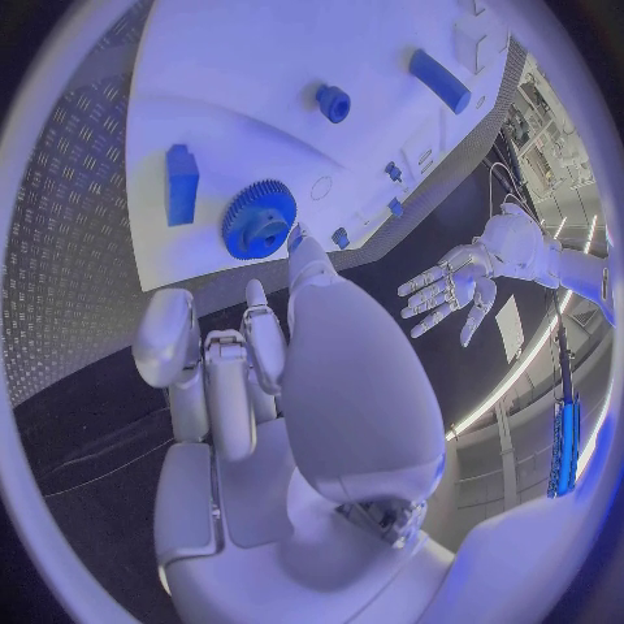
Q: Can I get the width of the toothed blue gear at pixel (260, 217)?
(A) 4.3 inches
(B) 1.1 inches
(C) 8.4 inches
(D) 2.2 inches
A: (D) 2.2 inches
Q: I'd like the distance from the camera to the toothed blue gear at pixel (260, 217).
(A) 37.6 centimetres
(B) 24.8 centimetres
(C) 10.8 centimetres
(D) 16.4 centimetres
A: (C) 10.8 centimetres
